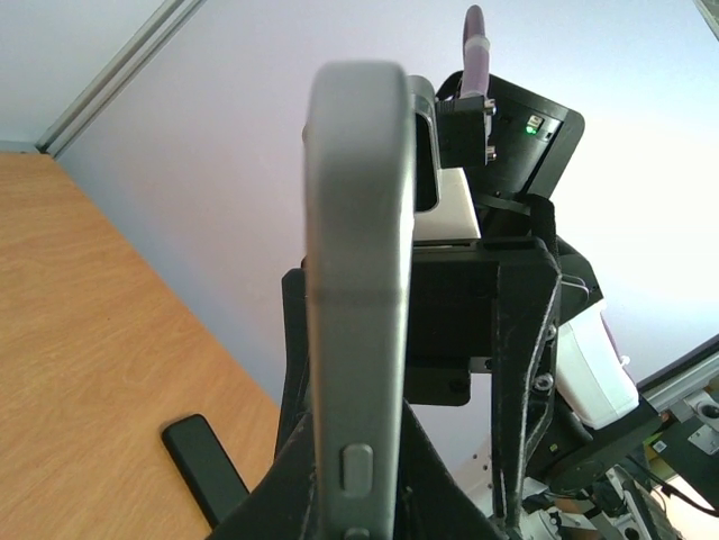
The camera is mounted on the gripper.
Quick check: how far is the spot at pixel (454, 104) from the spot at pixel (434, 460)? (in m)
Roughly 0.113 metres in a straight line.
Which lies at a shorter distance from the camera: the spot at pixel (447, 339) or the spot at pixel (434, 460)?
The nearer one is the spot at pixel (434, 460).
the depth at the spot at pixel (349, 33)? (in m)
Estimated at 0.687 metres.
